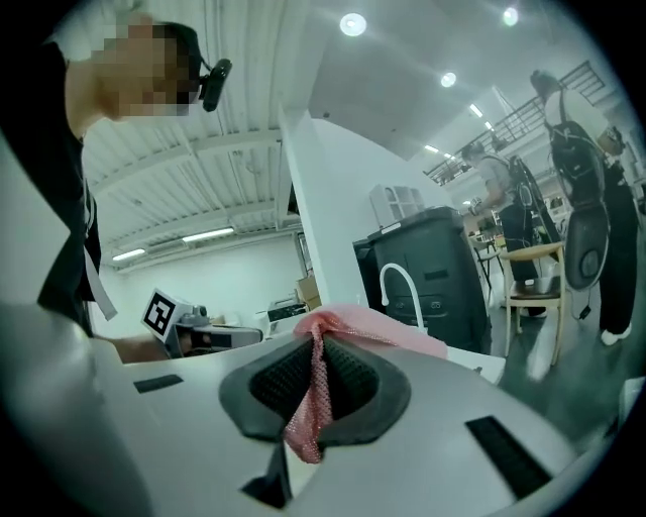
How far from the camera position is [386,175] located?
2618 millimetres

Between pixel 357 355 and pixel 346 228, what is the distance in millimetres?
939

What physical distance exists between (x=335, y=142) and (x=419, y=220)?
263.5cm

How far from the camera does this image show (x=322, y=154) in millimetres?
1047

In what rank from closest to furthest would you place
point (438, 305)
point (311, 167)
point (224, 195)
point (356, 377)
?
point (356, 377) < point (438, 305) < point (311, 167) < point (224, 195)

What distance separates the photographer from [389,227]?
0.827 meters

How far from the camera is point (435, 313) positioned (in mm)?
687

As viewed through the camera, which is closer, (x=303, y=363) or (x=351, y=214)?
(x=303, y=363)

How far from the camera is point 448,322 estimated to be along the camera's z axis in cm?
62.6

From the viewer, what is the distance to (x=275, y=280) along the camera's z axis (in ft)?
11.880

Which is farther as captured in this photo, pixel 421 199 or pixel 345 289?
pixel 421 199

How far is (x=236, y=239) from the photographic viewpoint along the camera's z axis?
361.3 cm

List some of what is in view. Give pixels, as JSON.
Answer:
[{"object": "pink scrubber", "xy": [302, 418]}]

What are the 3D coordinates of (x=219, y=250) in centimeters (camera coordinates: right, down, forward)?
(-261.3, -12.1, 345.9)

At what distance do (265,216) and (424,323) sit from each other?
11.688ft

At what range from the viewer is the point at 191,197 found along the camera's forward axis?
1.983 m

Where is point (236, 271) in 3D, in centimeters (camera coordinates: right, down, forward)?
(-210.9, 38.2, 347.0)

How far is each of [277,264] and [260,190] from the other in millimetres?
1829
